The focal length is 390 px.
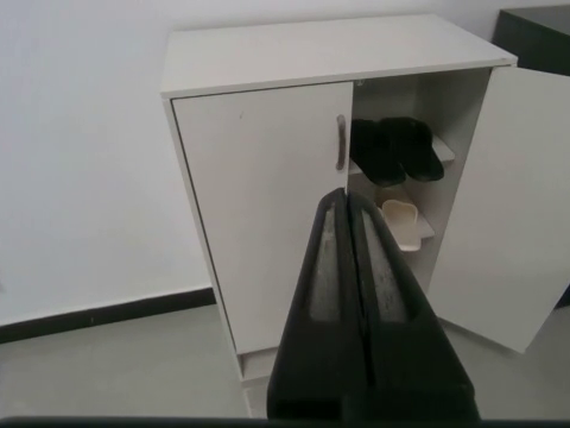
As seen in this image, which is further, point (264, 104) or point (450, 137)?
point (450, 137)

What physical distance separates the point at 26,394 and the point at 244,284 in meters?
0.682

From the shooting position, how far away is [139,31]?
2.217 ft

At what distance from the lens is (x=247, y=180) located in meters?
0.565

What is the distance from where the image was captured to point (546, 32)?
2.106 feet

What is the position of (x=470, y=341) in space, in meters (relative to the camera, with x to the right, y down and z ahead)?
(0.499, 0.344, 1.007)

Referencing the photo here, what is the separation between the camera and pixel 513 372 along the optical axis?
0.943 metres

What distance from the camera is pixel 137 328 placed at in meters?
1.081

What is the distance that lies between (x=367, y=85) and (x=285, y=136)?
0.362 meters

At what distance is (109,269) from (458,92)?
876 millimetres

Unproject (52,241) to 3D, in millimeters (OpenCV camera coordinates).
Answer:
(-518, 63, 910)

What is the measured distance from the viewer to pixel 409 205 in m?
0.845

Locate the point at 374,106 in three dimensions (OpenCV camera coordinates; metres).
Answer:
(0.195, -0.234, 0.840)

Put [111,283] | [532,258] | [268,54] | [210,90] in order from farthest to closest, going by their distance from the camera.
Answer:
1. [111,283]
2. [532,258]
3. [268,54]
4. [210,90]

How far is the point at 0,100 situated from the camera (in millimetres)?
708

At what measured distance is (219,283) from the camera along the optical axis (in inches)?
26.83

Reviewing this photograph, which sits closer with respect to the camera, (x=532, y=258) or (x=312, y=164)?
(x=312, y=164)

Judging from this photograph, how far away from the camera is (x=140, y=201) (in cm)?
87.9

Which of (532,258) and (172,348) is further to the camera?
(172,348)

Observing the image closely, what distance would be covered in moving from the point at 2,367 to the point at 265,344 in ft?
2.291

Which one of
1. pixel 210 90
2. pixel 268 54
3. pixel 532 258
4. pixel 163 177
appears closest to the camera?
pixel 210 90

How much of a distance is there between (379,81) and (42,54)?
61.1 cm

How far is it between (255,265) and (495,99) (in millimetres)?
465
